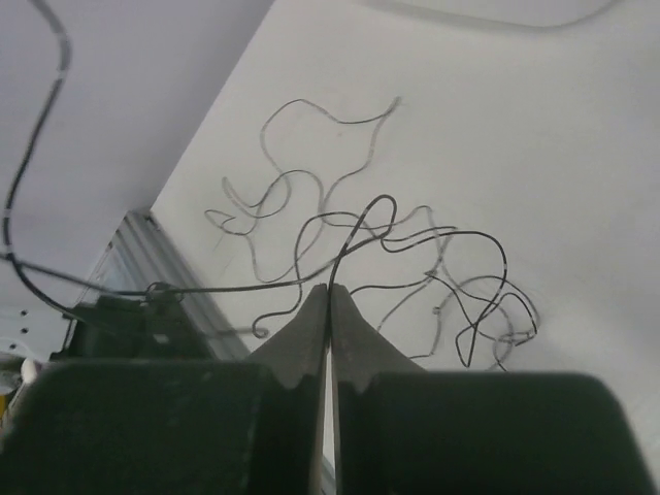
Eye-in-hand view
- Compute the depth of the surface at (332,166) in camera coordinates.
A) 6.9 in
B) 11.4 in
C) 18.8 in
- C)
- For this image, determine the depth of the white table located at (537,124).
A) 13.8 in
B) 75.7 in
C) 42.9 in
D) 24.3 in
- A)
- How far into the scene is the surface at (395,195), counting from the camera?
A) 16.4 in
B) 29.0 in
- A)
- Which is further off, the surface at (353,350) or the surface at (89,333)?
A) the surface at (353,350)
B) the surface at (89,333)
- B)
- Report the depth value at the surface at (494,216).
A) 6.5 in
B) 9.5 in
C) 13.8 in
- C)
- Tell me which of the surface at (615,248) and the surface at (392,131) sits nearer to the lens.
A) the surface at (615,248)
B) the surface at (392,131)
- A)
